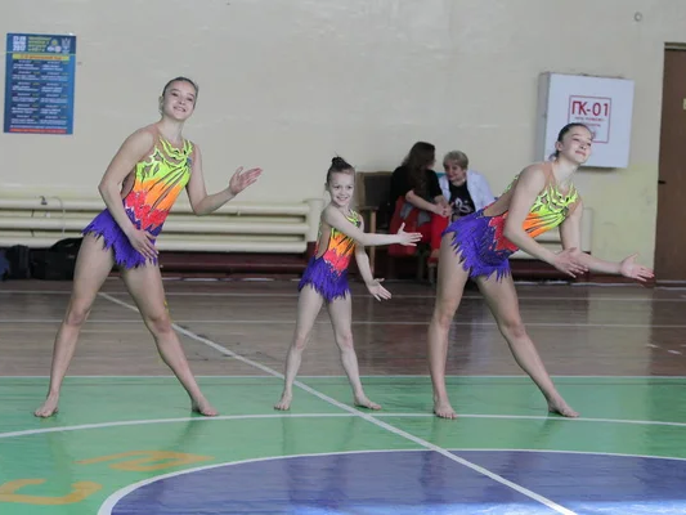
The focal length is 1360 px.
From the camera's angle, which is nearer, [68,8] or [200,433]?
[200,433]

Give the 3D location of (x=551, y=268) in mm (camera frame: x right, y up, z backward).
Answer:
(2626, -138, -17089)

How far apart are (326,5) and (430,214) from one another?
112 inches

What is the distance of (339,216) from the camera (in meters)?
7.26

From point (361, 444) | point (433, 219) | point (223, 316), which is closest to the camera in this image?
point (361, 444)

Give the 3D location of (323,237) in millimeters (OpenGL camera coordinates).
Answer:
(-105, 108, -7380)

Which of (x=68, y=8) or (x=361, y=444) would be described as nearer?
(x=361, y=444)

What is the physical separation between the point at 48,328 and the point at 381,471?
5.46 meters

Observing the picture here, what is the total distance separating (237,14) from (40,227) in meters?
3.29

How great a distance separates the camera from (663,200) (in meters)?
17.5

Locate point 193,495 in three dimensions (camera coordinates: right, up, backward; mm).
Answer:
(-570, -907, -5196)

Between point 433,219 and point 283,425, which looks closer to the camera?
point 283,425

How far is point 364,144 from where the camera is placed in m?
16.1

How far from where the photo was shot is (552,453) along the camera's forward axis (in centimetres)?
627

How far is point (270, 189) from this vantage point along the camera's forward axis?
1590 cm

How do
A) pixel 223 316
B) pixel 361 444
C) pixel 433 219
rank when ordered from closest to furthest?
pixel 361 444, pixel 223 316, pixel 433 219

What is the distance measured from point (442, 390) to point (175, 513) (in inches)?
102

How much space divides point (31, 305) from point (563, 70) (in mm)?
7490

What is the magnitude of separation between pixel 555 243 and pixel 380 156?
2.49m

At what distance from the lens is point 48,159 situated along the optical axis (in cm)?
1521

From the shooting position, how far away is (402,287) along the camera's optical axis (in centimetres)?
1545

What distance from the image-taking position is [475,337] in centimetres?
1104

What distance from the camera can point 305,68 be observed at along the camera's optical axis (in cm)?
1586
